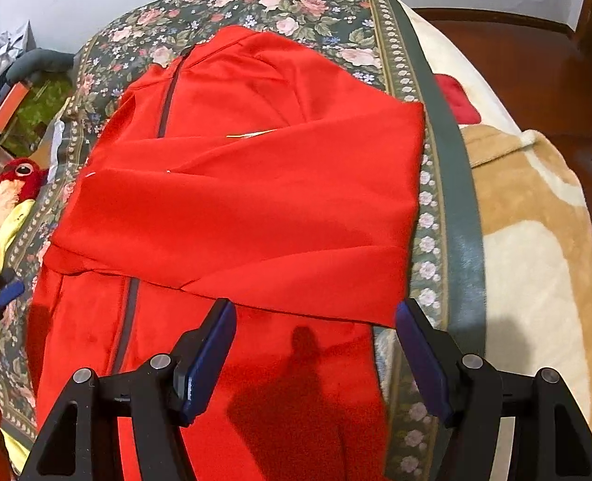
Guess how far pixel <194, 346> is from the lens. Use centimetres.
8.4 cm

camera-to-pixel <292, 161> minus camera-to-pixel <375, 293>, in centimetres?
5.0 cm

If you measured straight from pixel <430, 398> to pixel <332, 344> with a ruler, what would you get, in centimetres?
9.9 cm

Let me know the depth of pixel <549, 215>. Use centimetres.
15.2 cm

What's the range from the camera to pixel <332, 344>, in centimetres?
16.6 cm

Tell me how far into the scene pixel <248, 34> sits, measured from the camera. Use centimetres.
28.0 cm

Estimate the distance that separates pixel <292, 161> and pixel <375, 293>. Use centimetres.
11.8 cm

